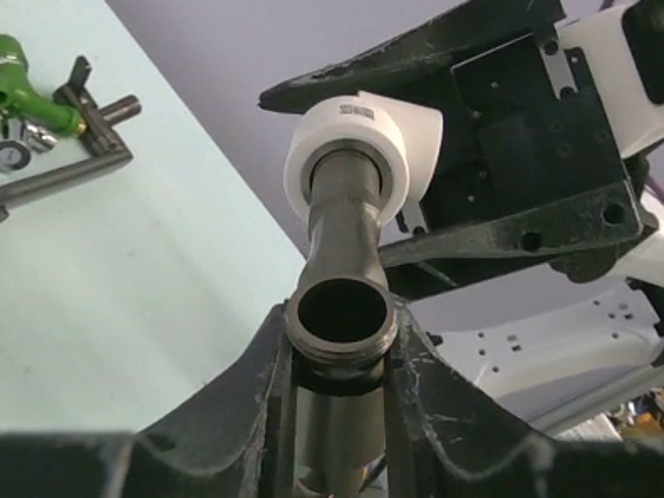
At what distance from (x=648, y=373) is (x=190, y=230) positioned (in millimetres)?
594

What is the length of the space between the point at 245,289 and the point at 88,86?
258 mm

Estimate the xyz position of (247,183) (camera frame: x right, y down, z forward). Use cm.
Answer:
(-11.4, -8.8, 88.8)

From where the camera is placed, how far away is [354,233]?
0.480 ft

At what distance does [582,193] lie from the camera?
245 mm

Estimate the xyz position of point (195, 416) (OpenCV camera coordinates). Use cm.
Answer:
(-1.7, 2.1, 8.3)

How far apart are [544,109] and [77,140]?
1.513 ft

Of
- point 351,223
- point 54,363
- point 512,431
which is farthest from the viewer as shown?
point 54,363

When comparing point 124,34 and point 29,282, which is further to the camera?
point 124,34

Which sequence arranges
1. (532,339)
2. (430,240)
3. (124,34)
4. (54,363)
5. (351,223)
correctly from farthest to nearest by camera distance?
1. (124,34)
2. (532,339)
3. (54,363)
4. (430,240)
5. (351,223)

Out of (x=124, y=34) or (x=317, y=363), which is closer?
(x=317, y=363)

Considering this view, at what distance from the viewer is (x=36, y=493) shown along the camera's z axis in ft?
0.108

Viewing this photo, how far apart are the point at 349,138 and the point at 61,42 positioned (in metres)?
0.574

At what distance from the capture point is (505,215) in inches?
10.45

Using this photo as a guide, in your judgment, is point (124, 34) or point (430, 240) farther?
point (124, 34)

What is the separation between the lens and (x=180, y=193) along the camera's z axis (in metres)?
0.685

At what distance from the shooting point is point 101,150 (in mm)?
595

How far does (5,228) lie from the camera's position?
47.6 centimetres

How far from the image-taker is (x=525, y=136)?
263 mm

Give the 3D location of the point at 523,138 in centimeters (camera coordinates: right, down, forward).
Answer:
(7.8, -4.5, 26.3)

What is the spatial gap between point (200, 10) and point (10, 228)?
45.8 cm

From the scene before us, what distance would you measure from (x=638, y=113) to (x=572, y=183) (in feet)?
0.126

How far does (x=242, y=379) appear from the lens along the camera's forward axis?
99 millimetres
